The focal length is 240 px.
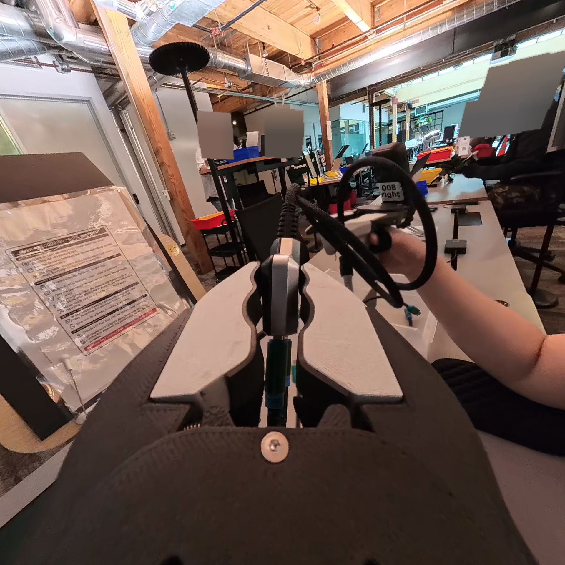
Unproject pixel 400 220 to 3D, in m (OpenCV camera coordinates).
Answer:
(0.157, -0.083, 0.316)

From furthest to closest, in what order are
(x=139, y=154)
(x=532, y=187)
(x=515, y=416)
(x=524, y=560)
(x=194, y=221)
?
(x=139, y=154) > (x=194, y=221) > (x=532, y=187) > (x=515, y=416) > (x=524, y=560)

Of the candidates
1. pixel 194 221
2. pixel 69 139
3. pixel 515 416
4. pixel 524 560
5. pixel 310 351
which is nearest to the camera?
pixel 524 560

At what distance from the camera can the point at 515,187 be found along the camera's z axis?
4.856 ft

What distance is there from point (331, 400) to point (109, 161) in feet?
14.88

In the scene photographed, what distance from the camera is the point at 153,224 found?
12.918ft

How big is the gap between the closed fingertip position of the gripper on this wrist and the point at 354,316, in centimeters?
6.5

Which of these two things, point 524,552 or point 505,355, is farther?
point 505,355

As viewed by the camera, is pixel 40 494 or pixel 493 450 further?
pixel 40 494

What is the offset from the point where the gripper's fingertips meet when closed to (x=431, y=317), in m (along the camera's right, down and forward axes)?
(0.342, 0.090, 0.398)

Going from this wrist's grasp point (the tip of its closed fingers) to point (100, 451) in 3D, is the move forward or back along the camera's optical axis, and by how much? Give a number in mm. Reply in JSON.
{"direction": "back", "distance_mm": 91}

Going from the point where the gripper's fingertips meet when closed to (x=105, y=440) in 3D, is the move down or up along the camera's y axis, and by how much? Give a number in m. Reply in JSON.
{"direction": "down", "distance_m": 0.046}

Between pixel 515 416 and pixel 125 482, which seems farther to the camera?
pixel 515 416

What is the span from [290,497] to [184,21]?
370.8 centimetres

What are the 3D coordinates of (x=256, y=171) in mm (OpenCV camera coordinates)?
(-270, -1152, 2458)

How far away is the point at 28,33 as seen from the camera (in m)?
2.18

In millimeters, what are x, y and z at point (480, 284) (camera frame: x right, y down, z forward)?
(598, 5, 714)

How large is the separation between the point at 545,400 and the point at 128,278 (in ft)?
2.20

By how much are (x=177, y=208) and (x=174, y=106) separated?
3.22m

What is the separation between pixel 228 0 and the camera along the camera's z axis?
3.24 m

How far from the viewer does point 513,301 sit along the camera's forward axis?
59.6cm

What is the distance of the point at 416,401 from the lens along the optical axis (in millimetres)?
62

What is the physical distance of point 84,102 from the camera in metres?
3.13

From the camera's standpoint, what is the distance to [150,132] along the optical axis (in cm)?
256.4

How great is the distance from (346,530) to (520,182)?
2.14m

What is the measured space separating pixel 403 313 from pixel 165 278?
58.3 cm

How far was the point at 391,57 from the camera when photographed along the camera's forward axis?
4.84m
